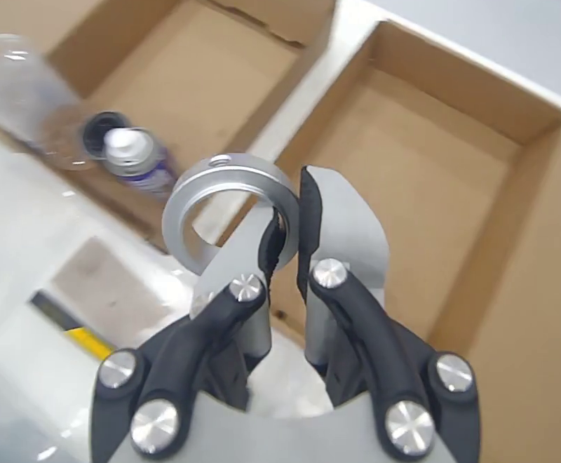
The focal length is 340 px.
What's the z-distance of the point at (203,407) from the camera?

6.5 centimetres

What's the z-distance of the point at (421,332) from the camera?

32.1 centimetres

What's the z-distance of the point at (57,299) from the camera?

33.3 centimetres

